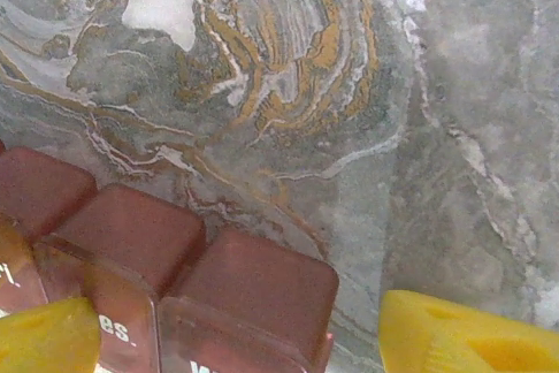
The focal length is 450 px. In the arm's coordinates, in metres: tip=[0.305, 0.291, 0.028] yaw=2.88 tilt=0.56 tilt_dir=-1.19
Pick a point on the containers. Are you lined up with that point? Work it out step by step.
Containers: pixel (128, 249)
Where the gripper would land: (237, 315)
Gap right in the image ≈ -0.017 m
Gap up in the image ≈ 0.016 m
Image right, in the arm's axes = (cos(yaw), sin(yaw)) = (cos(2.88), sin(2.88)) = (-0.966, 0.259)
Image up, in the arm's axes = (-sin(yaw), cos(yaw)) = (-0.259, -0.966)
Move = gap right × image right + gap up × image up = -0.017 × (-0.966, 0.259) + 0.016 × (-0.259, -0.966) = (0.012, -0.020) m
New position = tip + move = (0.305, 0.291) + (0.012, -0.020) = (0.317, 0.271) m
Length of the move = √(0.012² + (-0.020)²) = 0.023 m
Lined up (within 0.02 m)? 0.023 ≥ 0.02, so no
